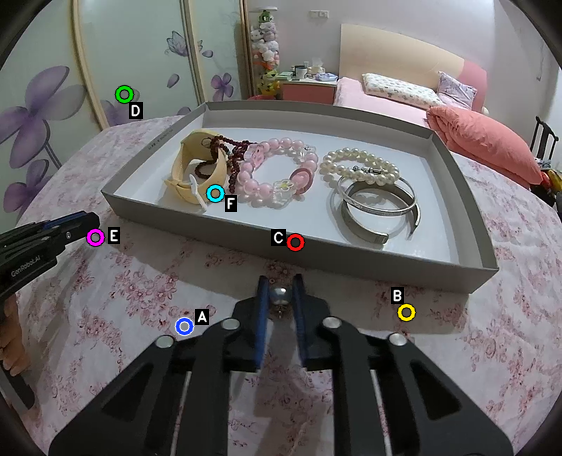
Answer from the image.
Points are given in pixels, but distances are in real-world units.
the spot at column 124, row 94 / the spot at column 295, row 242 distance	45.6 in
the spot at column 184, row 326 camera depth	4.4 in
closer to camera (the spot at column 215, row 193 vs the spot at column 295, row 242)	The spot at column 295, row 242
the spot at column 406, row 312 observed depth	4.4 in
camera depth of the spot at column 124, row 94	27.0 in
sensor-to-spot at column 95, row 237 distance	6.2 in
